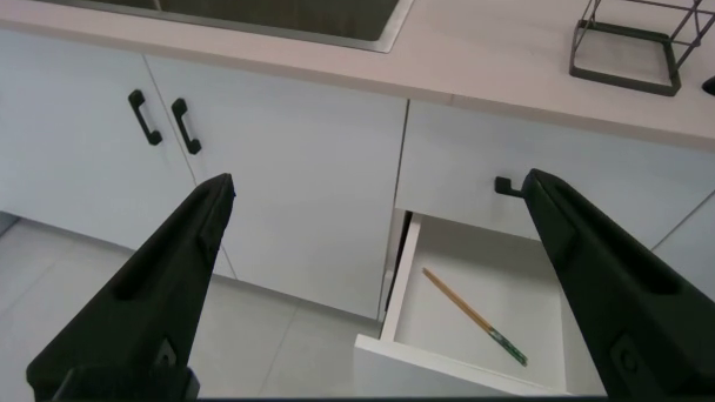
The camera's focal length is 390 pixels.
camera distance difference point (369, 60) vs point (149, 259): 401 mm
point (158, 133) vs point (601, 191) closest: point (601, 191)
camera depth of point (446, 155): 523 mm
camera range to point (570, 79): 467 mm
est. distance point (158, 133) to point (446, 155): 483 mm
